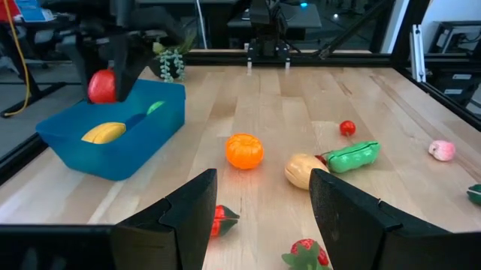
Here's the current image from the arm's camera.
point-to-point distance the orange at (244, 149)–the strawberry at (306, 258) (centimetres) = 15
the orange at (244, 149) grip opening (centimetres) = 5
